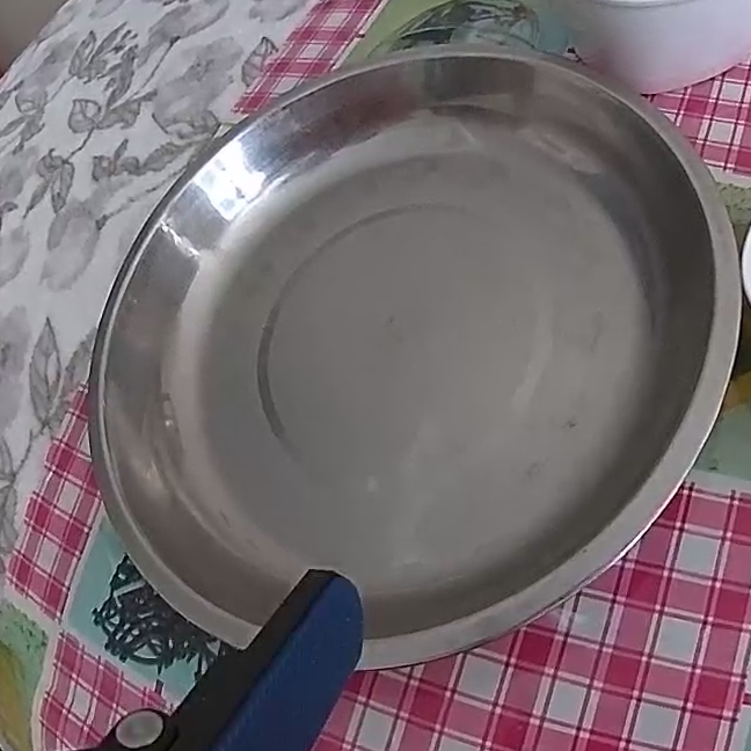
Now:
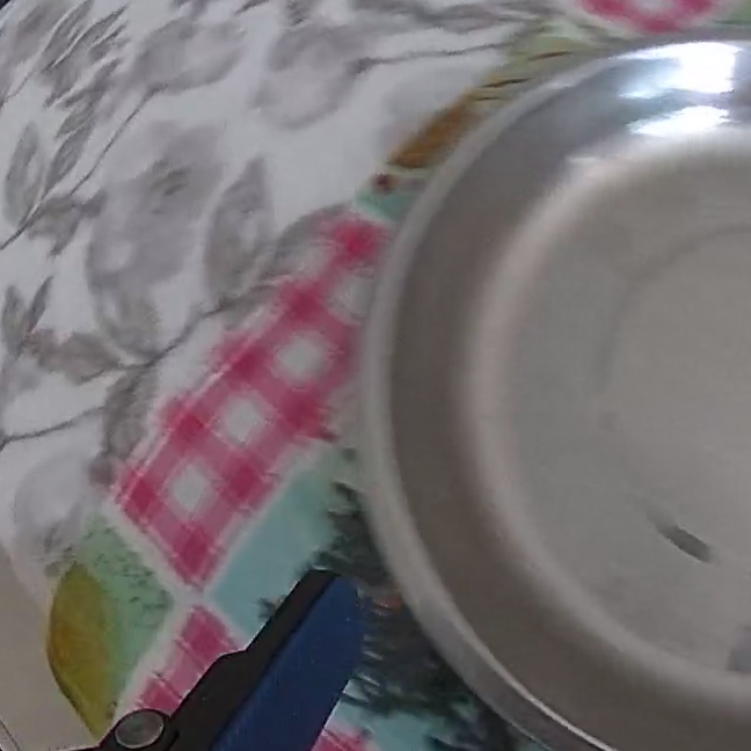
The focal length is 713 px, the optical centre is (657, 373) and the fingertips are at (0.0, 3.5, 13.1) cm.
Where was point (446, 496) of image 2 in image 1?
[168, 496]
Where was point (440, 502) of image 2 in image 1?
[162, 500]
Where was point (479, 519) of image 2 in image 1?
[195, 508]
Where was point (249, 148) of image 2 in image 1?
[43, 312]
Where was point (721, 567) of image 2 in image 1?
[374, 492]
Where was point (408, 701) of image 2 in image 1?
[181, 651]
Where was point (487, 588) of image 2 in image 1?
[204, 556]
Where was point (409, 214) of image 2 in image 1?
[108, 330]
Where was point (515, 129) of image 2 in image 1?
[156, 239]
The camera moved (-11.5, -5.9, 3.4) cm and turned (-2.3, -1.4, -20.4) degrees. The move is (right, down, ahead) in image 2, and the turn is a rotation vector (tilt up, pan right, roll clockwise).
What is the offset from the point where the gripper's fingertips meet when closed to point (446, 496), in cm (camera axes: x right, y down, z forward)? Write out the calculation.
Same point in image 1: (168, 496)
Lens distortion: too large to triangulate
Depth ≈ 17.5 cm
Right of the camera ≈ -5.4 cm
Down from the camera ≈ 3.2 cm
From the fingertips = (right, down, depth) - fingertips = (-5.4, 3.2, 17.5) - (0.0, 3.5, 13.1) = (-5.4, -0.3, 4.4) cm
If I closed now, would that point be between the fingertips? no
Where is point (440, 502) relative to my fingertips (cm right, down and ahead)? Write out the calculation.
Same point in image 1: (162, 500)
Lens distortion: too large to triangulate
Depth ≈ 17.1 cm
Right of the camera ≈ -5.4 cm
Down from the camera ≈ 3.2 cm
From the fingertips = (right, down, depth) - fingertips = (-5.4, 3.2, 17.1) - (0.0, 3.5, 13.1) = (-5.4, -0.3, 4.0) cm
If I closed now, would that point be between the fingertips? no
